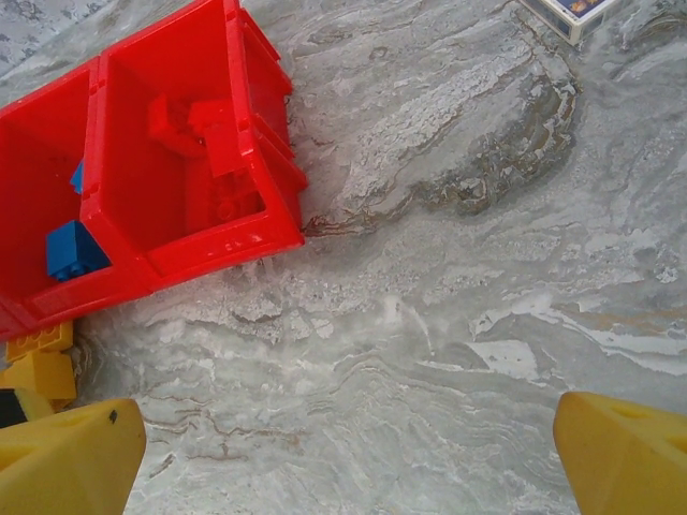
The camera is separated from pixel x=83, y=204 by 10.4 inches.
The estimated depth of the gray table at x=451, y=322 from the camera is 9.4 inches.
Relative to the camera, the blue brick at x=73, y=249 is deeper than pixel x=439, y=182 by 2.4 inches.
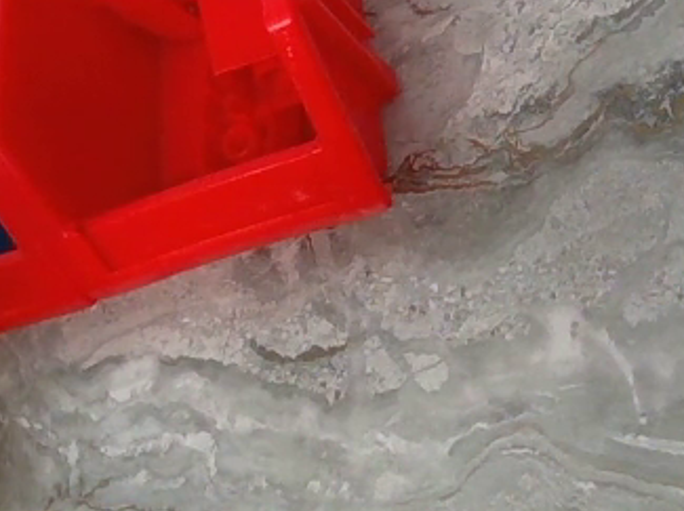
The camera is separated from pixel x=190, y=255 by 11.2 inches.
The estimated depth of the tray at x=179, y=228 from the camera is 11.0 inches.
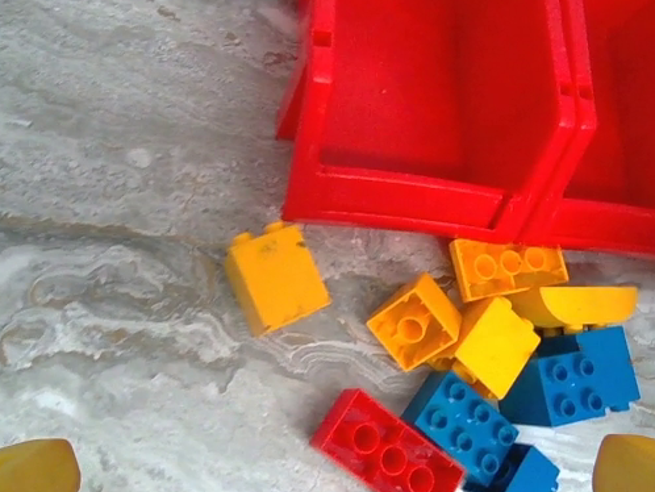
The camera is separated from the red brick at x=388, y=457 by 9.0 inches.
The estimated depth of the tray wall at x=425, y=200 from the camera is 9.5 inches.
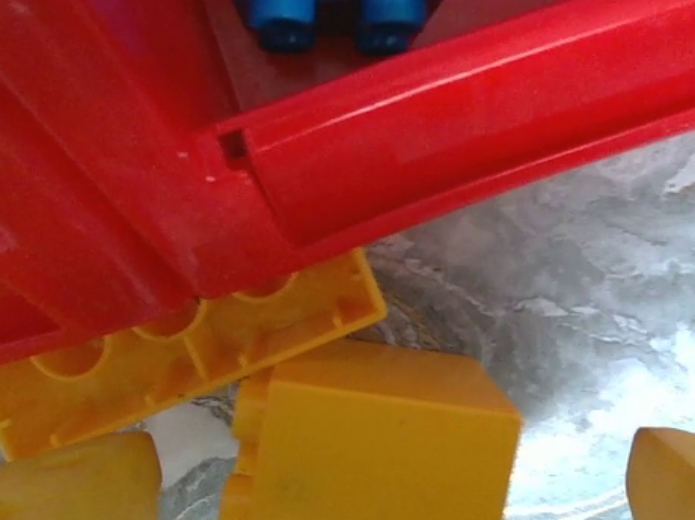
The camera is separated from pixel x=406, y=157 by 2.8 inches.
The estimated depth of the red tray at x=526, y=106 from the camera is 2.8 inches.
